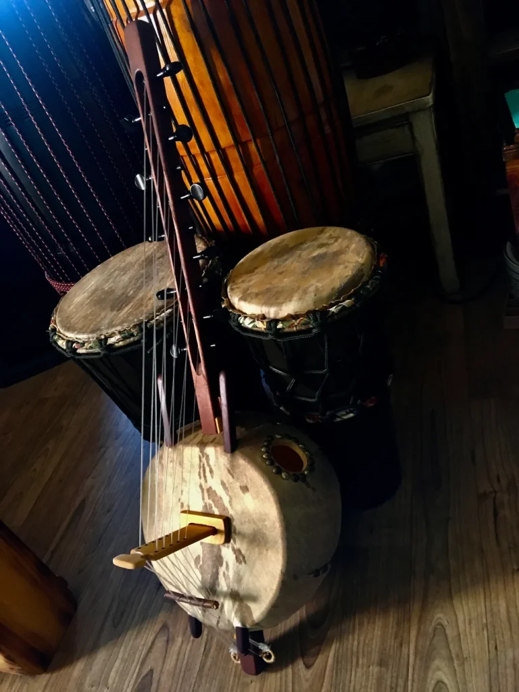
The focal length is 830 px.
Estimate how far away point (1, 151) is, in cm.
196.8
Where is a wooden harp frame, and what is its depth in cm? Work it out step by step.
Pixel: (177, 211)
Opposite edges: (138, 20), (216, 432)
Size in the image = √((216 − 138)² + (432 − 20)²) = 419 px
Real size ≈ 68.2 cm
Distance = focal length × real size / size in the image = 830 × 68.2 / 419 = 135.1 cm
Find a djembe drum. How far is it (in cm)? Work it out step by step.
Pixel: (323, 347)
Opposite edges: (286, 234), (377, 502)
Size in the image = √((377 − 286)² + (502 − 234)²) = 283 px
Real size ≈ 50.2 cm
Distance = focal length × real size / size in the image = 830 × 50.2 / 283 = 147.2 cm
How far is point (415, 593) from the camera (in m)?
1.497
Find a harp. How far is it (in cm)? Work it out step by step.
Pixel: (220, 462)
Opposite edges: (138, 21), (259, 670)
Size in the image = √((259 − 138)² + (670 − 21)²) = 660 px
Real size ≈ 111.8 cm
Distance = focal length × real size / size in the image = 830 × 111.8 / 660 = 140.6 cm
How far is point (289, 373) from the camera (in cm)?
149.6
